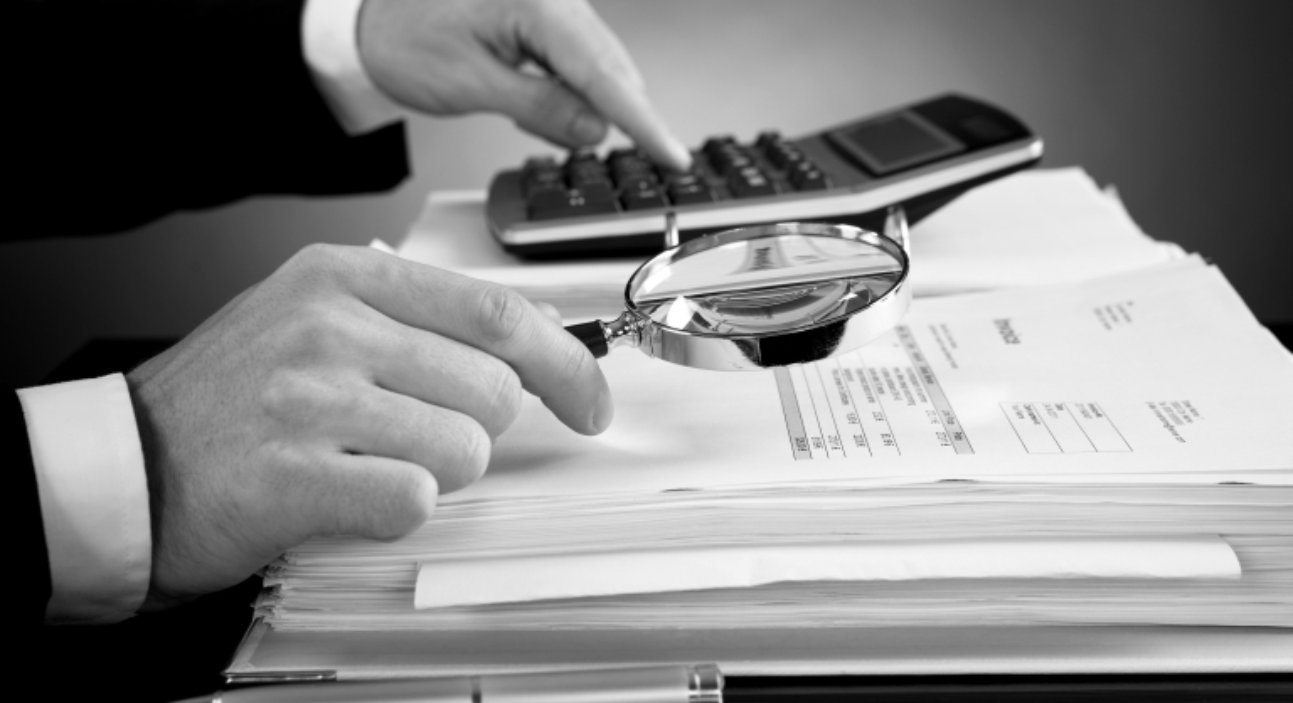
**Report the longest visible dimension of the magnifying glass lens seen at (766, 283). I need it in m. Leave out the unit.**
0.080

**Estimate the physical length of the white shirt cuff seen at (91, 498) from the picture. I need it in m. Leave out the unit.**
0.065

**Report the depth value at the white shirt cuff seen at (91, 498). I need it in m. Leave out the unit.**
0.467

